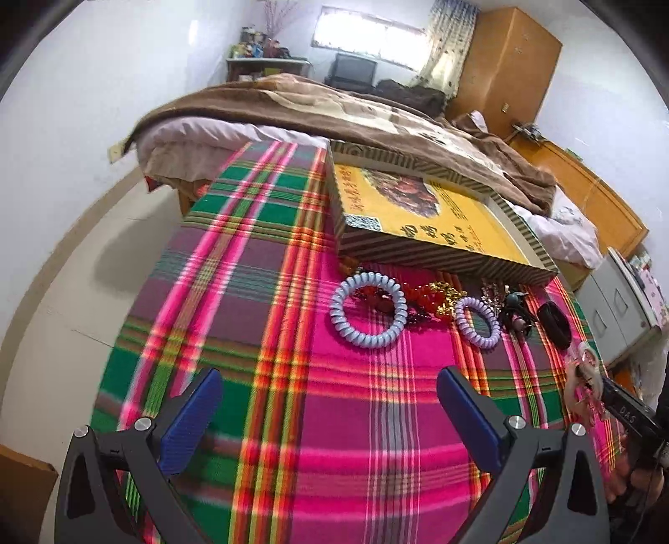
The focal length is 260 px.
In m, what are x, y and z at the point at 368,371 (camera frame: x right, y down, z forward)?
(0.024, 0.051, 0.159)

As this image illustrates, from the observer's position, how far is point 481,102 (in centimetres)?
142.4

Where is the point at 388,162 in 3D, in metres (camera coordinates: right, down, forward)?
(0.091, -0.209, 0.368)

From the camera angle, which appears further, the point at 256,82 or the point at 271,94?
the point at 256,82

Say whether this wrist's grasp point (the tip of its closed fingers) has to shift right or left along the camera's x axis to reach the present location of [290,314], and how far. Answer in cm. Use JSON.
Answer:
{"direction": "left", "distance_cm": 2.8}

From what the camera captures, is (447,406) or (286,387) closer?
(447,406)

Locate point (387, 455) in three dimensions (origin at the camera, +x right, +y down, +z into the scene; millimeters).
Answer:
(32, 93, 125)

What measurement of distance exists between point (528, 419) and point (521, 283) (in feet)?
0.610

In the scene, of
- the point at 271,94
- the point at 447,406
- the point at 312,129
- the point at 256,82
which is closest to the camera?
the point at 447,406

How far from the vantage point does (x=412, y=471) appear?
0.392 feet

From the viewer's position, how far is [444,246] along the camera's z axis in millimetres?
211

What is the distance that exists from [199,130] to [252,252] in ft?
1.698

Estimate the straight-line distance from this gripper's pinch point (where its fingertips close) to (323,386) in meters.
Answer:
0.027

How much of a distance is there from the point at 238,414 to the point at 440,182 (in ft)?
1.469

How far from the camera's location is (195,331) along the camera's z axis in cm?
14.9

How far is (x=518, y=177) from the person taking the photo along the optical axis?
38.44 inches

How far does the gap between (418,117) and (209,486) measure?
2009 millimetres

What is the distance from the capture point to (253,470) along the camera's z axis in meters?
0.106

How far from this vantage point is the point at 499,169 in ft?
3.470

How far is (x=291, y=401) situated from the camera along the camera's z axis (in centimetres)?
13.6

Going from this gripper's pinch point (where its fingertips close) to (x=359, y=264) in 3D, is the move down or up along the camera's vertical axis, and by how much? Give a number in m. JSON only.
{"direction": "up", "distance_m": 0.059}

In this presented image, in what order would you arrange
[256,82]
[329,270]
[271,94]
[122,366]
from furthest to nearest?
[256,82]
[271,94]
[329,270]
[122,366]

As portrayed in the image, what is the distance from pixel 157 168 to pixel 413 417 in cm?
75.6

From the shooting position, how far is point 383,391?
0.151 m

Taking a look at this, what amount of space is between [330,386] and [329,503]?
0.232ft

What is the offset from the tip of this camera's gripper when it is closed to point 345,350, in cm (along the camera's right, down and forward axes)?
(0.9, 0.3, 3.5)
